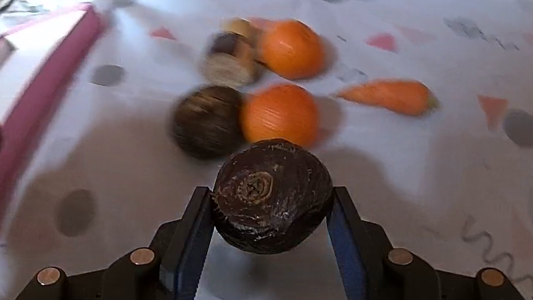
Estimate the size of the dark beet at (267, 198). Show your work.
True size ≈ 4.3 cm
Edge pixels: (222, 237), (315, 157)
Size in the image = √((315 − 222)² + (237 − 157)²) = 123 px
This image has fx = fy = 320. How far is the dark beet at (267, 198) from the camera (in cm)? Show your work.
Distance from the camera = focal length × true size ÷ size in the image = 320 × 4.3 ÷ 123 = 11.2 cm
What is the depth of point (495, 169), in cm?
14.1
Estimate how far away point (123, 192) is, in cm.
16.3
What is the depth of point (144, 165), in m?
0.175
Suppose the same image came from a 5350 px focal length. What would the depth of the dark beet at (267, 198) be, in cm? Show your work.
Distance from the camera = focal length × true size ÷ size in the image = 5350 × 4.3 ÷ 123 = 187.0 cm
